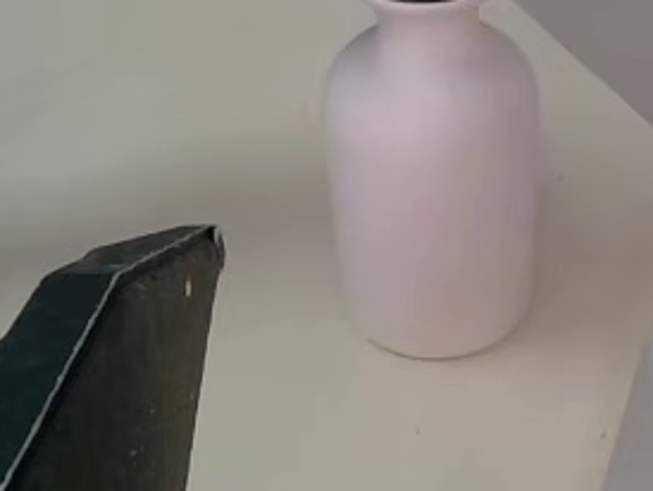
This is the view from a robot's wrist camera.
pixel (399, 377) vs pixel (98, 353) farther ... pixel (399, 377)
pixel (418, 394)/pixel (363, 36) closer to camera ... pixel (363, 36)
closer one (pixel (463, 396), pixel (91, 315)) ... pixel (91, 315)
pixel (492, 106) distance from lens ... 0.29 metres
